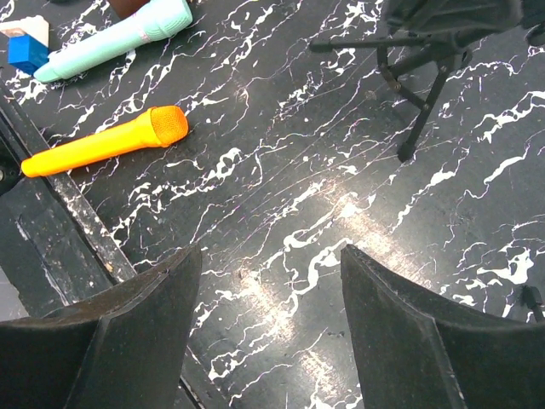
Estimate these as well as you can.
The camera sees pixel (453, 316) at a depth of 7.0 cm.
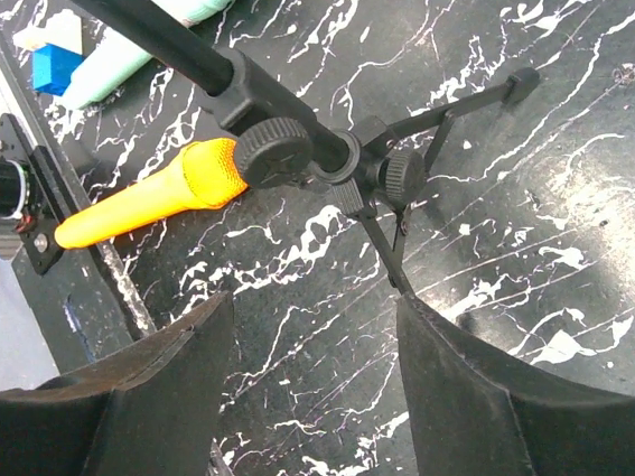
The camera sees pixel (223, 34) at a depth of 35.1 cm.
